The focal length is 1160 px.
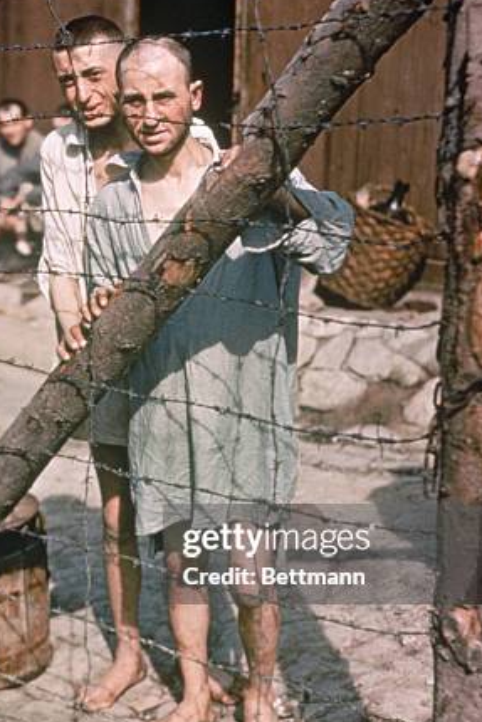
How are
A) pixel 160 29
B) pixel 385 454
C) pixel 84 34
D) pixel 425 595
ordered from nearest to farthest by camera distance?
pixel 84 34
pixel 425 595
pixel 385 454
pixel 160 29

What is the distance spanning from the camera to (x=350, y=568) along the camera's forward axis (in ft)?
17.3

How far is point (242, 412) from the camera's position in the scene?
11.7ft

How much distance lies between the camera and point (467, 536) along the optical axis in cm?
255

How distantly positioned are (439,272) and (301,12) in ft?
6.70

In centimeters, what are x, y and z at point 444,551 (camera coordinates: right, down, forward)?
(46, 43, 259)

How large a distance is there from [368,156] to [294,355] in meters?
4.69

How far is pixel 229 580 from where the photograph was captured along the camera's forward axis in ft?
12.1

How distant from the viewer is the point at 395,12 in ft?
8.37

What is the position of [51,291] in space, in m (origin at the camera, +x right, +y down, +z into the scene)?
(-0.65, -0.24, 4.01)

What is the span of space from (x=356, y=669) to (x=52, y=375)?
1.67m

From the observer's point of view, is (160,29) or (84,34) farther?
(160,29)

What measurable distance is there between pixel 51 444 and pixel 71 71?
1.24 m

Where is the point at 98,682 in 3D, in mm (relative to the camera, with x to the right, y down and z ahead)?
(-524, 1180, 4241)

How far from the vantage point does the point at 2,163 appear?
32.2 feet

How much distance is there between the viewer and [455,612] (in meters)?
2.57

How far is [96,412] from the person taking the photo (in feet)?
13.1

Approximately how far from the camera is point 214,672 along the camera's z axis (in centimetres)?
429

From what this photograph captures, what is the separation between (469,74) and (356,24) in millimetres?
343

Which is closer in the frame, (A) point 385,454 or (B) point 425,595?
(B) point 425,595

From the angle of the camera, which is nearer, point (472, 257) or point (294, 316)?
point (472, 257)

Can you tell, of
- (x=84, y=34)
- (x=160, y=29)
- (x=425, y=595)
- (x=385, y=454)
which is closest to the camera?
(x=84, y=34)

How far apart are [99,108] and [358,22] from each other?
5.00 feet
